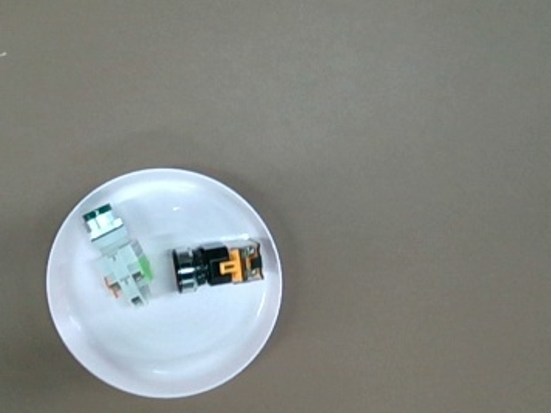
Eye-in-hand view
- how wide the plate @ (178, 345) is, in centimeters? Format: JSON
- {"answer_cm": 18.4}
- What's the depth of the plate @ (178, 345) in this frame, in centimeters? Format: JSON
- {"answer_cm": 49.6}
